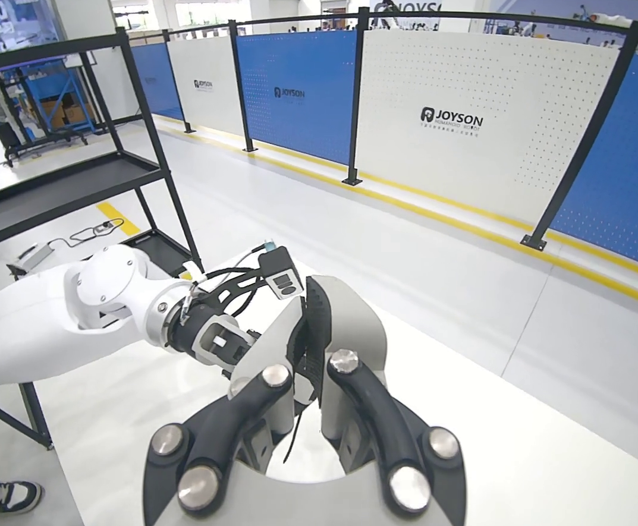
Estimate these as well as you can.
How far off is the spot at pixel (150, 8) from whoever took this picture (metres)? Roughly 3.309 m.
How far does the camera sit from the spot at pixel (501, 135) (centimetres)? Roughly 153.3 cm.
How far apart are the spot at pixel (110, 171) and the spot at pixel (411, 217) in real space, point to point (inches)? Roughly 62.5 in.
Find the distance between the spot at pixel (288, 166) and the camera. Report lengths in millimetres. Roughly 2418 mm.
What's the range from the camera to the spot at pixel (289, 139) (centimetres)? Roughly 239.1 cm.
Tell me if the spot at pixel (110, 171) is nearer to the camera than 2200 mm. Yes.
